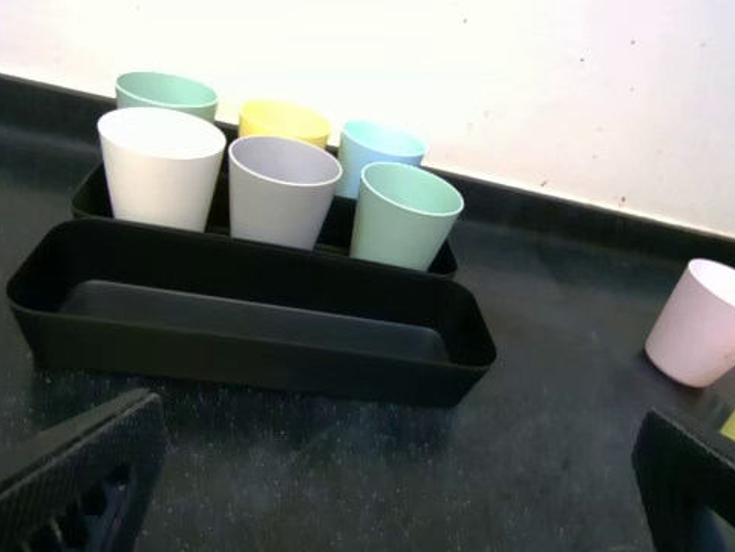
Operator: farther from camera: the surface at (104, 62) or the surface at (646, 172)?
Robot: surface at (646, 172)
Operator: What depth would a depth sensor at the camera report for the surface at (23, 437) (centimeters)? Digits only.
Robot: 22.2
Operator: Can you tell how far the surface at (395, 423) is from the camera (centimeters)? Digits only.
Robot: 28.4
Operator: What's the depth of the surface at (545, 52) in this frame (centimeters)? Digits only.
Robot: 44.2
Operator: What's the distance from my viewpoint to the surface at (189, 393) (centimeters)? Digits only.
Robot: 26.5
